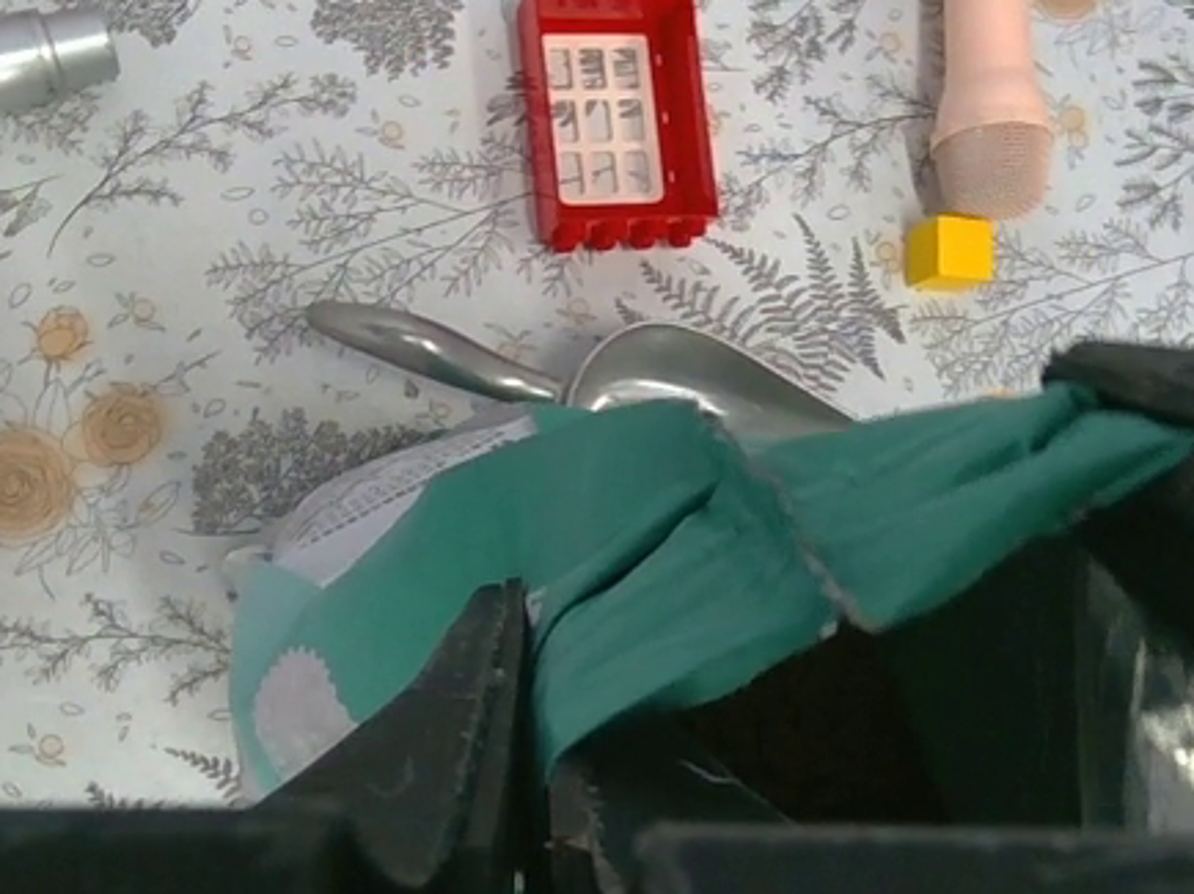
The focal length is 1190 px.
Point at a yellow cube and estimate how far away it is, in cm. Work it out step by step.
Location: (950, 246)
Edges: (906, 251), (994, 251)
Size in the image = 994 - 906 = 88 px
Real size ~ 3.5 cm
Distance from the camera = focal length * real size / size in the image = 1190 * 3.5 / 88 = 47.3 cm
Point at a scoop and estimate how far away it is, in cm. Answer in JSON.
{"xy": [658, 358], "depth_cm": 45.5}
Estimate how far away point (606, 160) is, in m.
0.478
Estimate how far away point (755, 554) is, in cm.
10.0
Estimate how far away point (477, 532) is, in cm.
15.6
